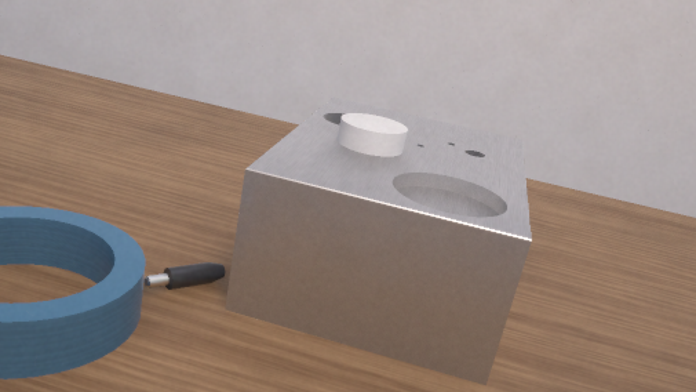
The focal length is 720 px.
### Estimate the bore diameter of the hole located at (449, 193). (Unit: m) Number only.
0.051

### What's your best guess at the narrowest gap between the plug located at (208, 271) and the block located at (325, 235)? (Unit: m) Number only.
0.010

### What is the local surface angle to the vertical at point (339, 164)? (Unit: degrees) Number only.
90

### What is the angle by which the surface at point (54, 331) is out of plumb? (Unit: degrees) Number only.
0

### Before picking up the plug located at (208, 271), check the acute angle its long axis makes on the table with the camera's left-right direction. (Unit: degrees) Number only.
38

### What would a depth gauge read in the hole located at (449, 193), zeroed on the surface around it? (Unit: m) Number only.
0.007

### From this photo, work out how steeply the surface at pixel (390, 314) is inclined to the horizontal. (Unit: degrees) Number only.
90

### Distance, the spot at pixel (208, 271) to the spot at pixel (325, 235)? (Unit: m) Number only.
0.069

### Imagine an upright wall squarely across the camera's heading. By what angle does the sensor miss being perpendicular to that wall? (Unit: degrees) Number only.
70

